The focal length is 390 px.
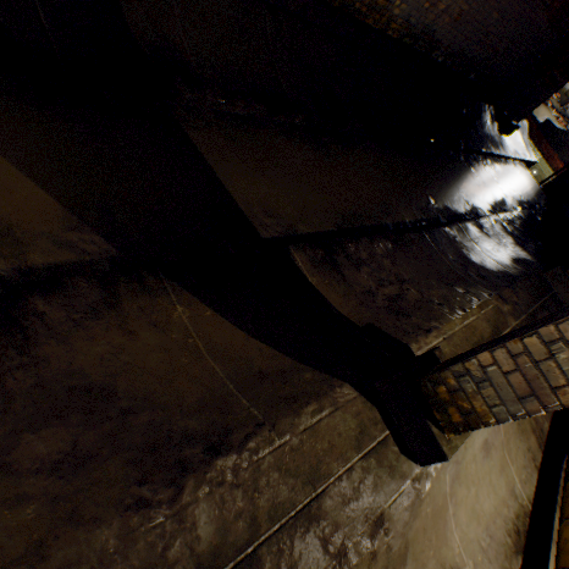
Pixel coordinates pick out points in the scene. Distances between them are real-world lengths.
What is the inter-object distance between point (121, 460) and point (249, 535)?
670mm

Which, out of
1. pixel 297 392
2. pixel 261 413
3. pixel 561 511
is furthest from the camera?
pixel 561 511

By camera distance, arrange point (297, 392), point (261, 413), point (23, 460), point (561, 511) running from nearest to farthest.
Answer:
point (23, 460) → point (261, 413) → point (297, 392) → point (561, 511)

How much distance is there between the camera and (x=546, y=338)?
6.46 ft

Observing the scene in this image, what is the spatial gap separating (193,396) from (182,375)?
151mm

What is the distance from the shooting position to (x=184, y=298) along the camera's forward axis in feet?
8.47

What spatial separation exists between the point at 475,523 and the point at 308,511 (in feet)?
6.28

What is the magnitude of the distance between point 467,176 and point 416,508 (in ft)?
23.4

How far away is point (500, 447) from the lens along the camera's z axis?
139 inches

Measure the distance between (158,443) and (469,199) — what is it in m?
7.18

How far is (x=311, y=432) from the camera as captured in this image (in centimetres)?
218

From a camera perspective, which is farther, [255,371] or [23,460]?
[255,371]

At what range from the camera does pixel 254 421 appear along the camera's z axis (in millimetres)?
2065

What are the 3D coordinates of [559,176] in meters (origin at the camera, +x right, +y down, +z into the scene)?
(9.38, -3.62, 13.22)

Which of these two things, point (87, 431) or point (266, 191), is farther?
point (266, 191)

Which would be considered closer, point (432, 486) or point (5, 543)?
point (5, 543)

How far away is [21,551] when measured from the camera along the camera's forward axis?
4.36ft

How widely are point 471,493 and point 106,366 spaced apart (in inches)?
116

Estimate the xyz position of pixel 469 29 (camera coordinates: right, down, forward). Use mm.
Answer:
(3402, -4617, 7400)

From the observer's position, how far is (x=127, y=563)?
4.69ft

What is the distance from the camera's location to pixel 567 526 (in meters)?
3.11

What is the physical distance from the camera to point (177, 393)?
2.09 m

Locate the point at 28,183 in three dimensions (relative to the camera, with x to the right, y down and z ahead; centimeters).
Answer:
(-158, -61, 255)
